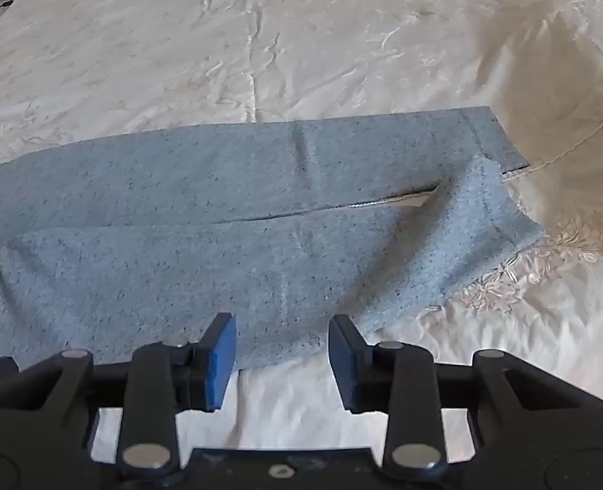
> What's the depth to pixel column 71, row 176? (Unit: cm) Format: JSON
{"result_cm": 56.5}
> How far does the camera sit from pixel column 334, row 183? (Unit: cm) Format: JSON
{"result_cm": 54.2}
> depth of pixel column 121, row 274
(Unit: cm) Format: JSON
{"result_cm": 46.4}
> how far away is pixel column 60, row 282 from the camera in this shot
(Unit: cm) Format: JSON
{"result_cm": 45.1}
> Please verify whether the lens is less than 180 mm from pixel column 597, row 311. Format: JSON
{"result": false}
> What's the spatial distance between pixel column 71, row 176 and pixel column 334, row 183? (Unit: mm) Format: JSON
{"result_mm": 354}
